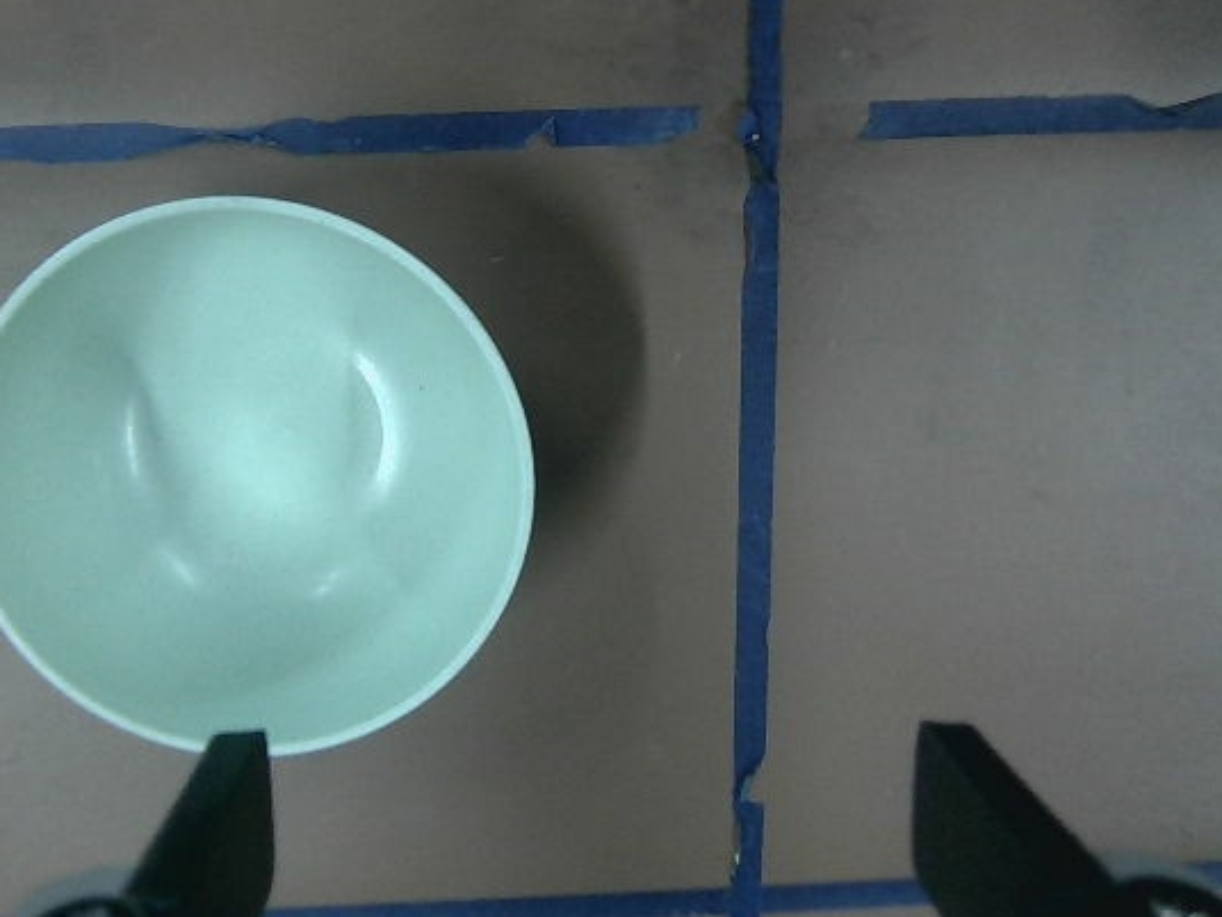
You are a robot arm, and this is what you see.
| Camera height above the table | 290 mm |
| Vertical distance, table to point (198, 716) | 44 mm |
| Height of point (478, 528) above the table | 37 mm |
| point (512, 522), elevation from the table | 50 mm |
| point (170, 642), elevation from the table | 29 mm |
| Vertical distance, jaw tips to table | 146 mm |
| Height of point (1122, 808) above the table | 0 mm |
